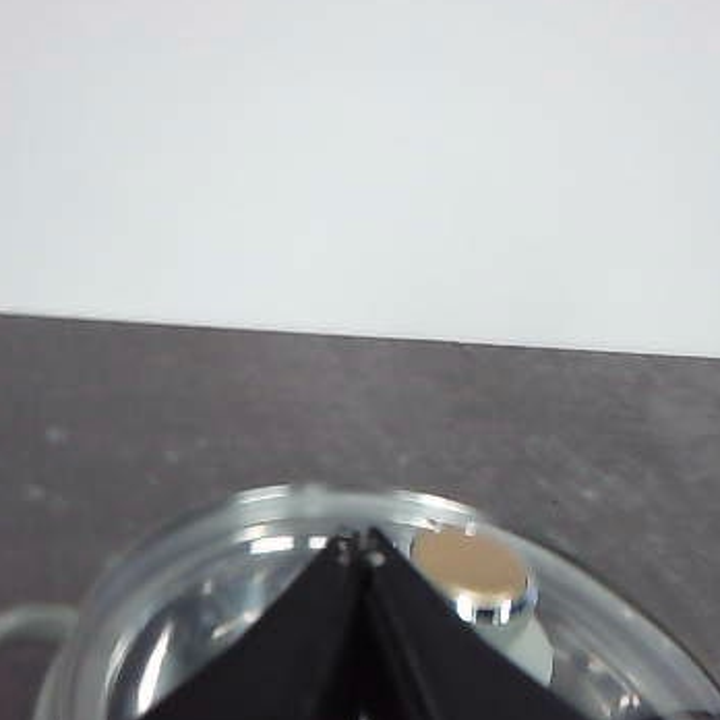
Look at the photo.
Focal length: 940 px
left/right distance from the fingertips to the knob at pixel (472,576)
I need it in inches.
1.4 inches to the right
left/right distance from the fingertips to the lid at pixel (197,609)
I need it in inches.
2.4 inches to the left
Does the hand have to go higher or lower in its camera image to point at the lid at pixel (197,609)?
down
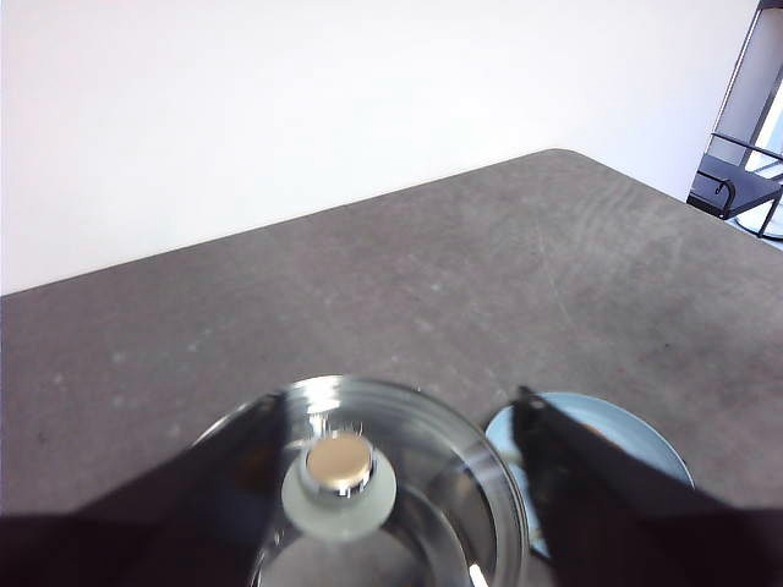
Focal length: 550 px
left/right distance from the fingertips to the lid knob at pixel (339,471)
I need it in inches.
1.4 inches to the left
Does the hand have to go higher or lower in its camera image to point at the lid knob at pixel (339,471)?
down
